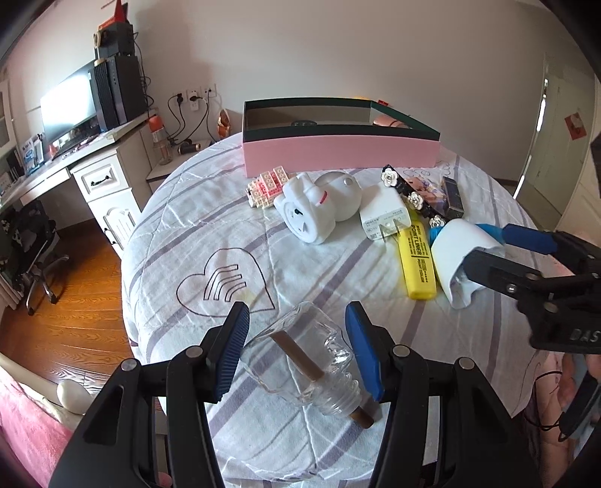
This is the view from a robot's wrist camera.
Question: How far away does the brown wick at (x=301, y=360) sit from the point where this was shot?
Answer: 10.3 cm

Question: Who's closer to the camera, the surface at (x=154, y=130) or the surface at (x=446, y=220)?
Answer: the surface at (x=446, y=220)

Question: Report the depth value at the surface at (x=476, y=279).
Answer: 10.4 cm

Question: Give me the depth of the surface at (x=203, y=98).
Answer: 102.7 cm

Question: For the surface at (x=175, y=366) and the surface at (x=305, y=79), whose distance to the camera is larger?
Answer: the surface at (x=305, y=79)

